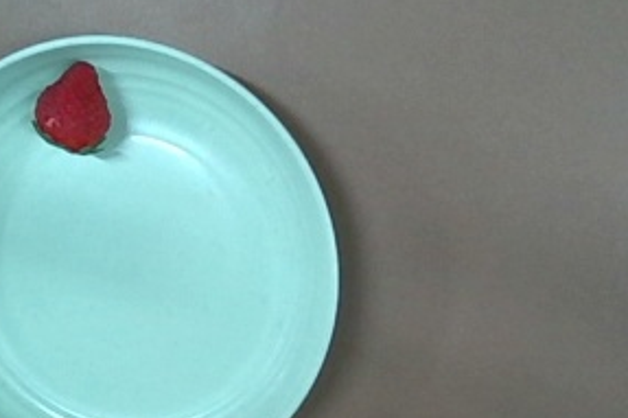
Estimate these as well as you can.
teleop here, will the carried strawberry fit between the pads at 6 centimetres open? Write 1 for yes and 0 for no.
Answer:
1
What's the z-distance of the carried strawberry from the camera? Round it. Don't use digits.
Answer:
Thirty-four centimetres.
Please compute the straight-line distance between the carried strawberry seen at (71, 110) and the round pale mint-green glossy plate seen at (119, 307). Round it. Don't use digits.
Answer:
Nine centimetres.
